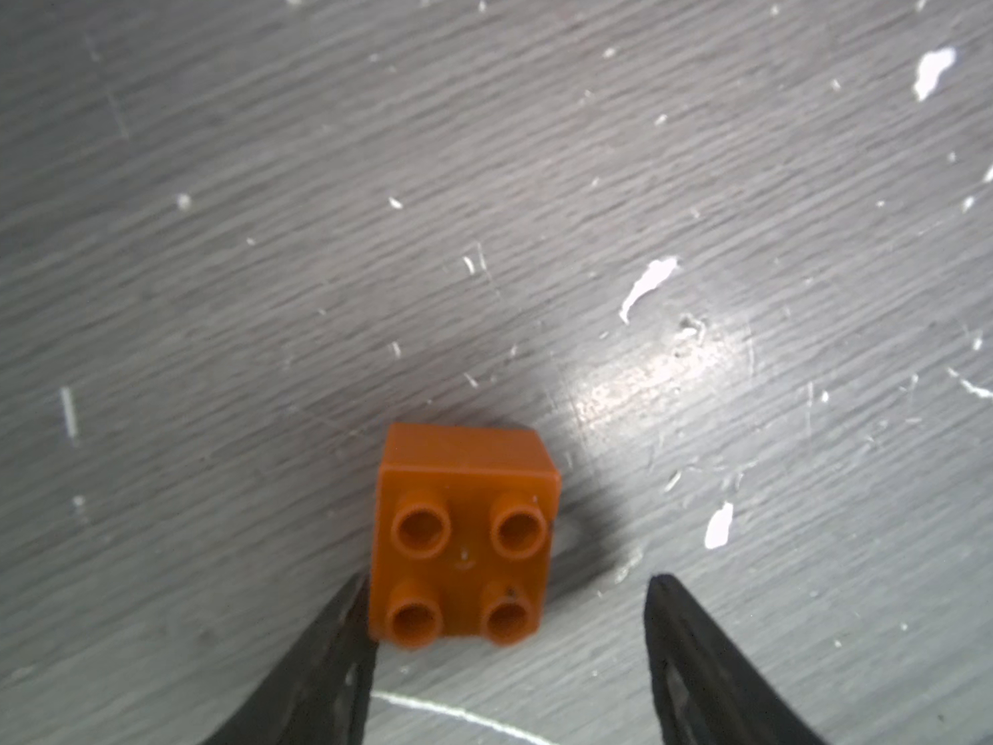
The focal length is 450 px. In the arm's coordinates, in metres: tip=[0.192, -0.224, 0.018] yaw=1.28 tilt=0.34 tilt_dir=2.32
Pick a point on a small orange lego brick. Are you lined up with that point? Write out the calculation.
Small orange lego brick: pixel (466, 534)
Where the gripper would land: (498, 581)
Gap right in the image ≈ -0.009 m
Gap up in the image ≈ 0.026 m
Image right, in the arm's axes = (cos(yaw), sin(yaw)) = (cos(1.28), sin(1.28)) = (0.287, 0.958)
Image up, in the arm's axes = (-sin(yaw), cos(yaw)) = (-0.958, 0.287)
Move = gap right × image right + gap up × image up = -0.009 × (0.287, 0.958) + 0.026 × (-0.958, 0.287) = (-0.027, -0.001) m
New position = tip + move = (0.192, -0.224) + (-0.027, -0.001) = (0.165, -0.225) m
Length of the move = √((-0.027)² + (-0.001)²) = 0.027 m
Lined up (within 0.02 m)? 0.027 ≥ 0.02, so no
